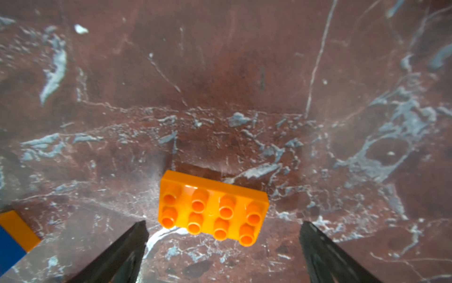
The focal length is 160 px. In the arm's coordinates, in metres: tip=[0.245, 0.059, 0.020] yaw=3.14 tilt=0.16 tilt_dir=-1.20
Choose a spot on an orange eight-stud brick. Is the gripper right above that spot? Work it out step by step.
Orange eight-stud brick: at (212, 206)
Spot straight below the gripper: (223, 229)
Error right in the image: about -0.006 m
Error up in the image: about 0.015 m
Image right, in the arm's axes = (cos(yaw), sin(yaw)) = (cos(3.14), sin(3.14)) = (-1.000, 0.002)
Image up, in the arm's axes = (-sin(yaw), cos(yaw)) = (-0.002, -1.000)
Move = error right * image right + error up * image up = -0.006 * (-1.000, 0.002) + 0.015 * (-0.002, -1.000) = (0.006, -0.015) m
Goal = tip + move = (0.245, 0.059) + (0.006, -0.015) = (0.251, 0.044) m
Distance to move = sqrt(0.006^2 + (-0.015)^2) = 0.016 m
Lined up (within 0.02 m)? 0.016 < 0.02, so yes
